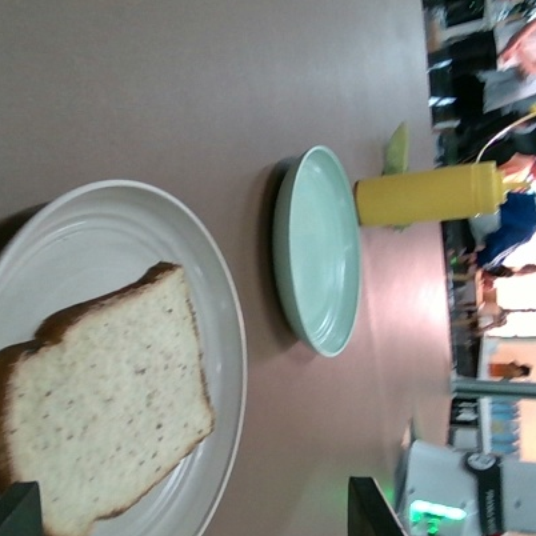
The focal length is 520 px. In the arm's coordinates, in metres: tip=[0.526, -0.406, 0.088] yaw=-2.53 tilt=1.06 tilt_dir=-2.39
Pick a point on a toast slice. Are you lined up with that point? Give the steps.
Toast slice: pixel (95, 407)
Where the gripper would land, going straight down: (21, 456)
Error right in the picture ≈ 0.042 m
Error up in the picture ≈ 0.012 m
Picture right, in the arm's axes = (cos(yaw), sin(yaw)) = (cos(-2.53), sin(-2.53)) = (-0.819, -0.574)
Picture up, in the arm's axes = (-sin(yaw), cos(yaw)) = (0.574, -0.819)
Move = error right × picture right + error up × picture up = 0.042 × (-0.819, -0.574) + 0.012 × (0.574, -0.819) = (-0.028, -0.034) m
Target = tip + move = (0.526, -0.406) + (-0.028, -0.034) = (0.498, -0.440) m
Distance to move = √((-0.028)² + (-0.034)²) = 0.044 m
Lined up (within 0.02 m)? 0.044 ≥ 0.02, so no
